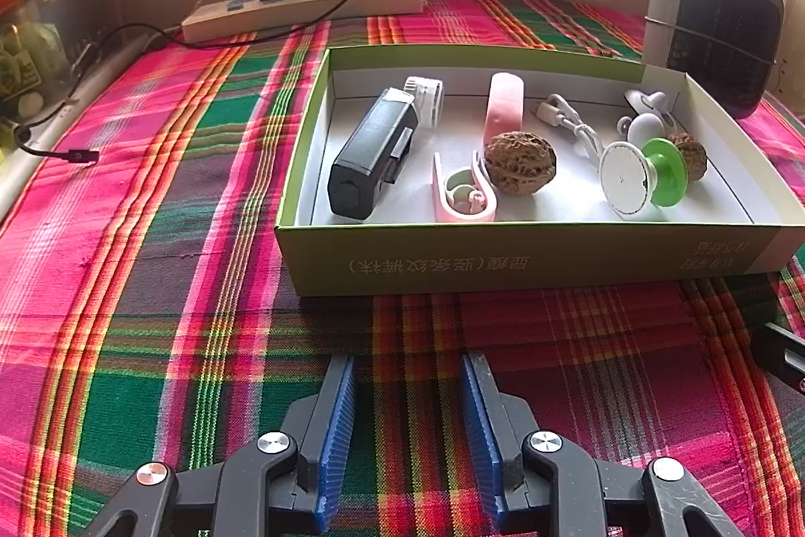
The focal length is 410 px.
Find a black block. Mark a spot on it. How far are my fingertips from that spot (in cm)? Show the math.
Where the fingertips would meet: pixel (406, 366), depth ≈ 13.1 cm
Black block: pixel (371, 153), depth ≈ 15.4 cm
Forward = object depth - fingertip depth = 15.4 - 13.1 = 2.3 cm
Right of the fingertips ≈ -1.3 cm
Down from the fingertips ≈ -7.5 cm
Total distance = √(forward² + right² + down²) = √(2.3² + (-1.3)² + (-7.5)²) = 8.0 cm
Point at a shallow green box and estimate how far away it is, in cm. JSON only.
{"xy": [541, 263], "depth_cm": 13.4}
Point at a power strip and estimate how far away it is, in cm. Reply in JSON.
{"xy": [301, 10], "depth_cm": 34.3}
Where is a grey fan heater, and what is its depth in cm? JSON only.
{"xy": [718, 27], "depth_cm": 19.6}
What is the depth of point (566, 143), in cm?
20.7
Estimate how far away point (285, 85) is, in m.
0.254
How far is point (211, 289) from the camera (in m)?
0.148
